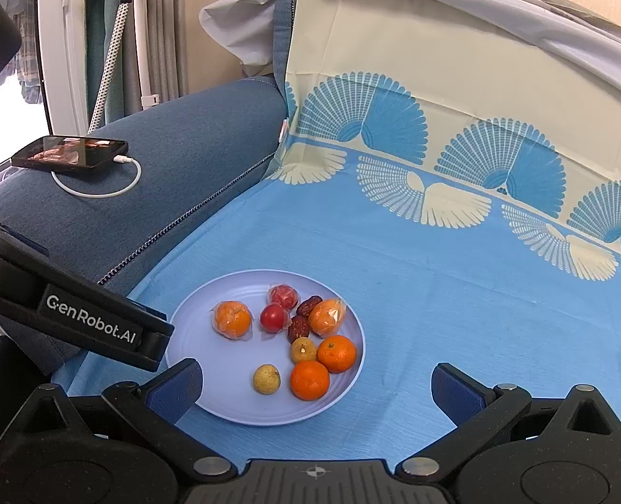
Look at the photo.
Q: Give me the direct distance from the red tomato near (273, 317) to the surface at (339, 65). Tell me briefly.
A: Around 52.8 centimetres, point to point.
Q: Give me the direct distance from the phone near (70, 154) to the surface at (530, 193). Tell me briefly.
A: Around 74.5 centimetres, point to point.
Q: Give me the direct distance from the surface at (434, 267) to the surface at (145, 245). Tell me briefly.
A: Around 38.2 centimetres, point to point.
Q: Give me the direct distance from the surface at (354, 384) to the surface at (294, 328). Tell me briefly.
A: Around 8.2 centimetres, point to point.
